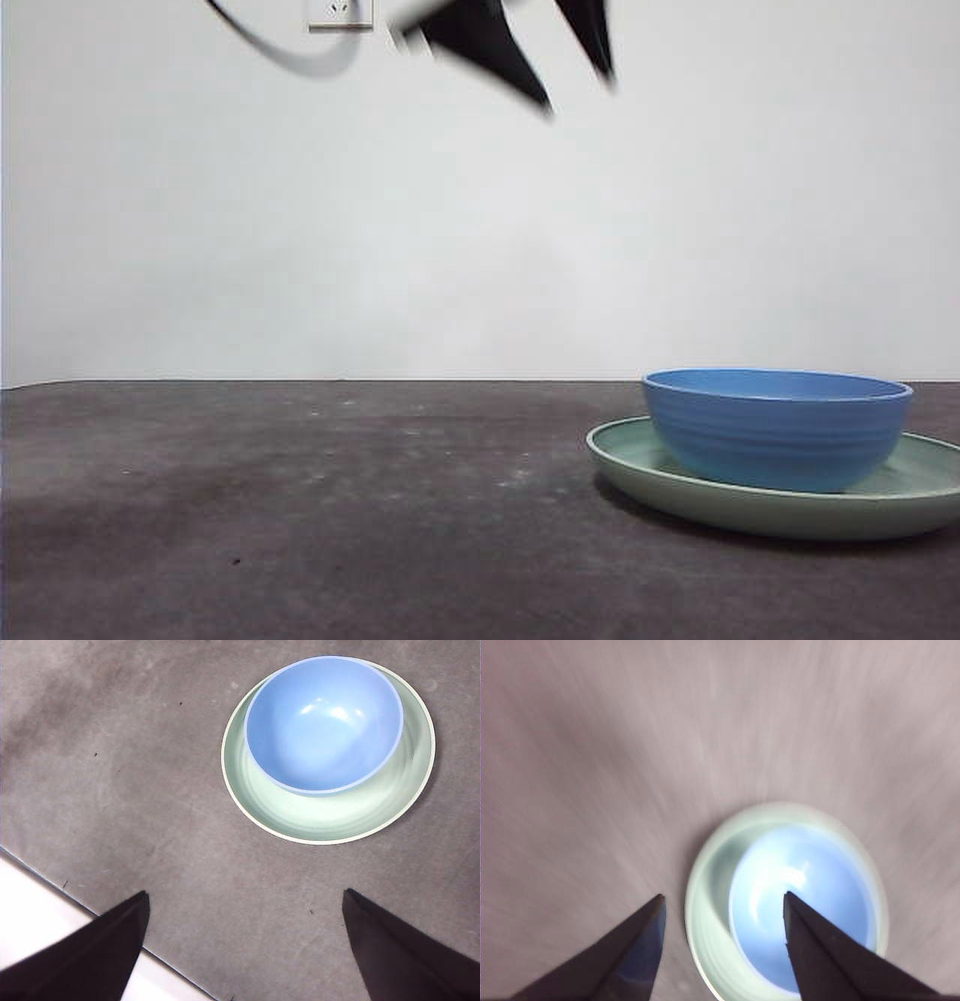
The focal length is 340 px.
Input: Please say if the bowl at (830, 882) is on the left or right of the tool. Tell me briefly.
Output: Should be right.
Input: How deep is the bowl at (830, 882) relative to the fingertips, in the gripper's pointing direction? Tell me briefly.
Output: 0.208m or so.
